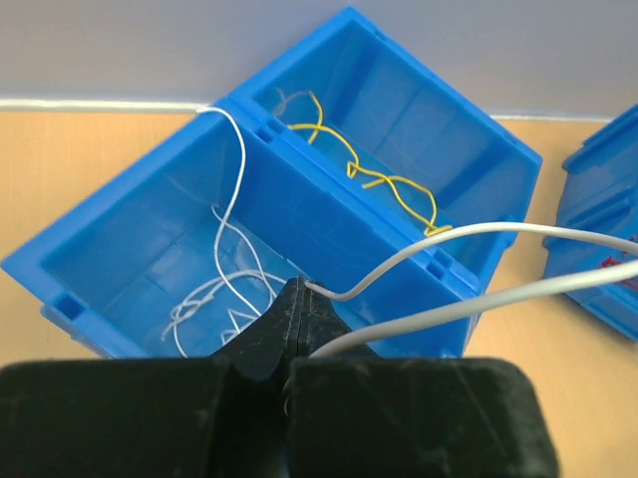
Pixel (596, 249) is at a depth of 342 mm.
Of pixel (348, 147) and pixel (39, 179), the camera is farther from pixel (348, 147).
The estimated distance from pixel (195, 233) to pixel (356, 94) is 192 mm.
